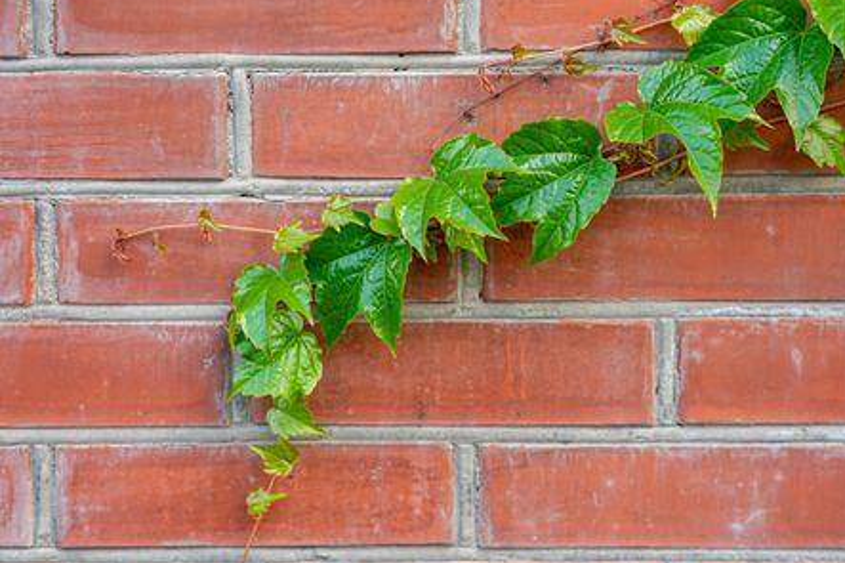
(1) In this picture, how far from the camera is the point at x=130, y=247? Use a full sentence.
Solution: The camera is separated from the point at x=130, y=247 by 0.866 meters.
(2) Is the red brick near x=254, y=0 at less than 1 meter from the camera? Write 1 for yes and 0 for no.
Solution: 1
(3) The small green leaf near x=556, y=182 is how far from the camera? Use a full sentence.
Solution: Seen from the camera, the small green leaf near x=556, y=182 lies at a depth of 0.831 meters.
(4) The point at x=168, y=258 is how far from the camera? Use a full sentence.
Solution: The distance from the camera to the point at x=168, y=258 is 0.867 meters.
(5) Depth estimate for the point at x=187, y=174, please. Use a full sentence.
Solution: The distance from the camera to the point at x=187, y=174 comes out to 0.865 meters.
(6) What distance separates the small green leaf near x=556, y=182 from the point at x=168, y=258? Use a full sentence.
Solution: The direct distance between the small green leaf near x=556, y=182 and the point at x=168, y=258 works out to 0.243 meters.
